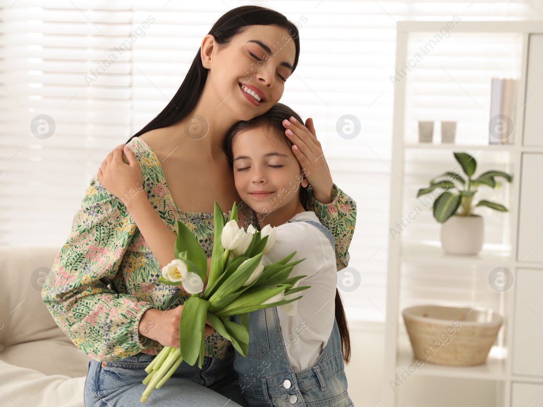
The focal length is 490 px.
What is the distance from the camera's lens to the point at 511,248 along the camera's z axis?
2.25m

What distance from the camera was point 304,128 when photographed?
1.31 m

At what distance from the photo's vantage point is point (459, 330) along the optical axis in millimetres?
2266

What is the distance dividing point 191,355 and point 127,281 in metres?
0.31

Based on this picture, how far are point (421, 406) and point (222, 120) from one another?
2167 millimetres

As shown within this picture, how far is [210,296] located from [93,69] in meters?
2.20

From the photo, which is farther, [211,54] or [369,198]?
[369,198]

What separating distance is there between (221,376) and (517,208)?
1659 millimetres

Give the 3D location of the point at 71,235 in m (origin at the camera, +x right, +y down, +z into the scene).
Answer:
(-0.45, 0.07, 1.10)

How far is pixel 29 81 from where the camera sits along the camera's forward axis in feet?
8.96

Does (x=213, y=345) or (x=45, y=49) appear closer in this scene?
(x=213, y=345)

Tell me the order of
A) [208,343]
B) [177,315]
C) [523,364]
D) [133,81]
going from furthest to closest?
[133,81]
[523,364]
[208,343]
[177,315]

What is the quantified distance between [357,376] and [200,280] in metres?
1.97

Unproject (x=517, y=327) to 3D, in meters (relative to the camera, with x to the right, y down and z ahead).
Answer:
(1.14, 0.58, 2.25)

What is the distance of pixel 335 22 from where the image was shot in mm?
2558

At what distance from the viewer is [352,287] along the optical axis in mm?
2560

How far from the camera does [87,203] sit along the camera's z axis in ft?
3.60

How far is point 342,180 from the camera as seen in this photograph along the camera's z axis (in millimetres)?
2597

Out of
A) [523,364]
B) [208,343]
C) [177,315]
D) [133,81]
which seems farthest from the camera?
[133,81]

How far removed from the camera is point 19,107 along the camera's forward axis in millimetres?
2767

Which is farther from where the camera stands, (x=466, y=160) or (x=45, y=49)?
(x=45, y=49)

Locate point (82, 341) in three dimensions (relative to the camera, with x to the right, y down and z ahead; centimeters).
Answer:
(-43, 31, 109)

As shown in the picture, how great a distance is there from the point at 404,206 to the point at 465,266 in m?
0.44
